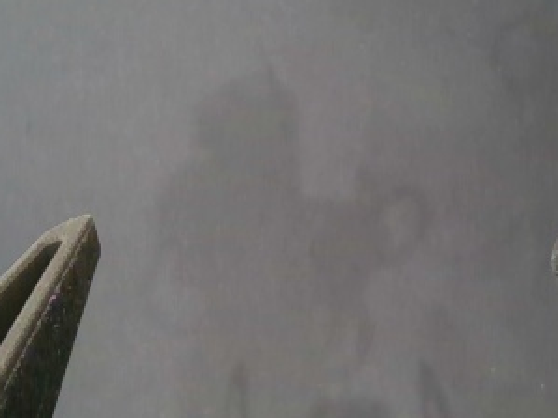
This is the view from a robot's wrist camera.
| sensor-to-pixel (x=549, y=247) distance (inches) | 13.5 |
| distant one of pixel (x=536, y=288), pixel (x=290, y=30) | pixel (x=290, y=30) |
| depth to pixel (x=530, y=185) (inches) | 13.9 |
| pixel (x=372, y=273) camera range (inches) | 13.6 |
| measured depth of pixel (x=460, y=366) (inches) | 13.0 |
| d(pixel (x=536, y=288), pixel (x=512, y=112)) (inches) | 4.1 |
